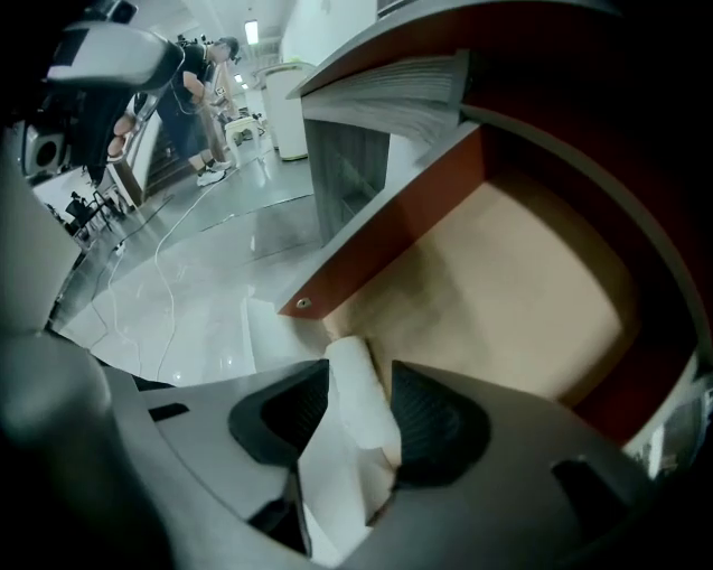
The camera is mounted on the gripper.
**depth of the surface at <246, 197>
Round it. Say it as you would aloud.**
Eighty-two centimetres

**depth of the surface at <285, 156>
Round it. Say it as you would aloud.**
One hundred fourteen centimetres

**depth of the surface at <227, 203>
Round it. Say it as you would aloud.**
Eighty centimetres

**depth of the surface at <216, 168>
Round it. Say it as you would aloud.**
One hundred sixteen centimetres

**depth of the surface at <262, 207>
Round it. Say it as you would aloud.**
Seventy-two centimetres

